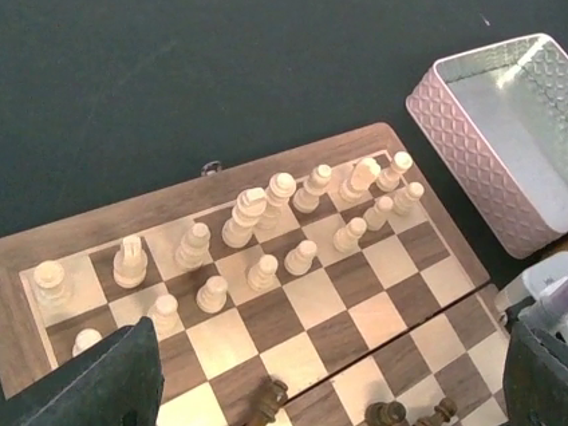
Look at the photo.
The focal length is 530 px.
Give me the depth of the spot at pixel <386, 247>.
=> 35.1 centimetres.
How far is the spot at pixel <395, 123> from where the picture was taken?
=> 44.0 centimetres.
I wonder if the spot at pixel <469, 334> is further away from the camera than the spot at pixel <280, 415>. (Y/N)
=> Y.
depth of the spot at pixel <127, 85>
=> 38.4 centimetres.
